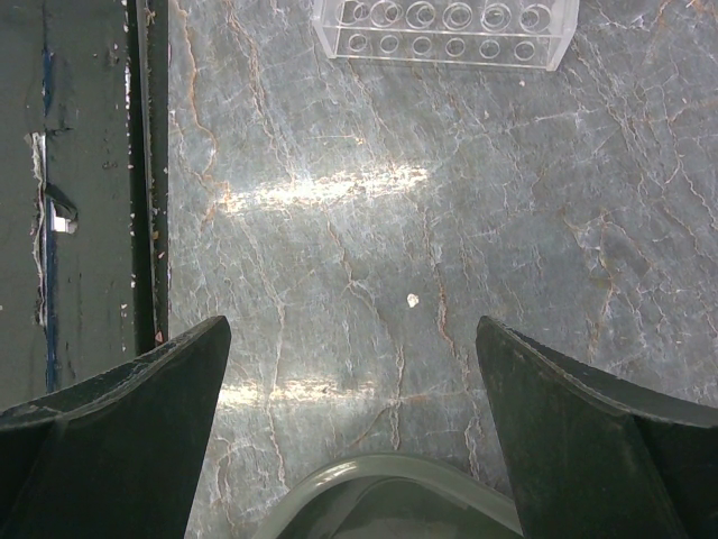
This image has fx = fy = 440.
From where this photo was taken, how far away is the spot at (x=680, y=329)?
About 0.219 m from the camera.
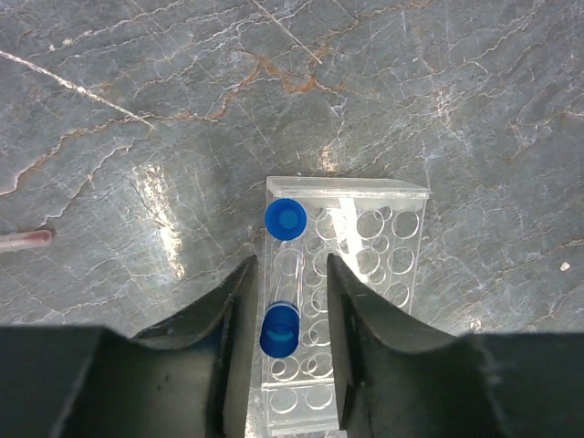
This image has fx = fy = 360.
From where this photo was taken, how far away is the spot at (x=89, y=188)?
About 0.173 m from the camera.
